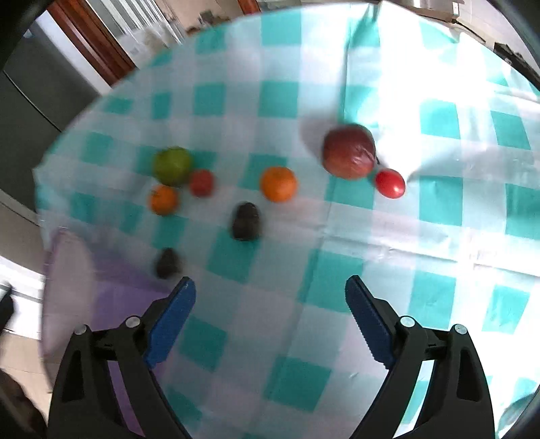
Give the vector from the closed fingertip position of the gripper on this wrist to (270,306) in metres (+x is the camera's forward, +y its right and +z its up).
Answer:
(0.091, -0.002, -0.057)

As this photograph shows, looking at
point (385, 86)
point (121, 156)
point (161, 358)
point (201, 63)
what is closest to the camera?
point (161, 358)

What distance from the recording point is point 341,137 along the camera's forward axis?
21.2cm

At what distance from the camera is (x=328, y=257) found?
0.225 meters

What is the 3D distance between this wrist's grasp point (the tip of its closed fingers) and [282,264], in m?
0.108

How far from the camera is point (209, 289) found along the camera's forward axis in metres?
0.247

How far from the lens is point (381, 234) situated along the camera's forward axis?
21.7 cm

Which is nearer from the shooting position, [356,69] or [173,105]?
[356,69]

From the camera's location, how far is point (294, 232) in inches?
9.75

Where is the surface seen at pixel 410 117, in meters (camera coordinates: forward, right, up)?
(0.202, 0.183, 0.137)

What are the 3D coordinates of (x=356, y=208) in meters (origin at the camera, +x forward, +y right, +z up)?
(0.238, 0.104, 0.017)

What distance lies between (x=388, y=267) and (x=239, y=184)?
0.742 ft

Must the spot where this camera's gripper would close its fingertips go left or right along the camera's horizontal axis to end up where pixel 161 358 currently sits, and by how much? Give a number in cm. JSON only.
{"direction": "left", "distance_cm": 4.5}

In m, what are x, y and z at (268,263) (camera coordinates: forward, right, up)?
(0.241, -0.004, -0.047)

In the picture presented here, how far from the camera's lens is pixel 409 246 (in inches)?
7.93

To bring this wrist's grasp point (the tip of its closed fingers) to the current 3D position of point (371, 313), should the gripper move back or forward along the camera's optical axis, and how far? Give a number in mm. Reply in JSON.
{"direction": "back", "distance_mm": 52}

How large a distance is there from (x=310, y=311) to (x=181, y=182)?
26.1 cm

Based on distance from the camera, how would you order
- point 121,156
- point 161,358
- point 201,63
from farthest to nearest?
point 121,156, point 201,63, point 161,358

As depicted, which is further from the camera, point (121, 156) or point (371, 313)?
point (121, 156)

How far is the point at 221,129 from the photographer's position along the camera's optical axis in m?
0.306

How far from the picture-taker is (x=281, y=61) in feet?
0.763

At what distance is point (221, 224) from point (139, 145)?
241mm

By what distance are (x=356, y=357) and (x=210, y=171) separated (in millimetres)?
328

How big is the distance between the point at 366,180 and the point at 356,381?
24.2 centimetres

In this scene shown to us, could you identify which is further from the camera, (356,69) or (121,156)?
(121,156)

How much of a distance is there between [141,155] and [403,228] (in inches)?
17.28

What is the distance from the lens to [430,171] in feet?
0.660
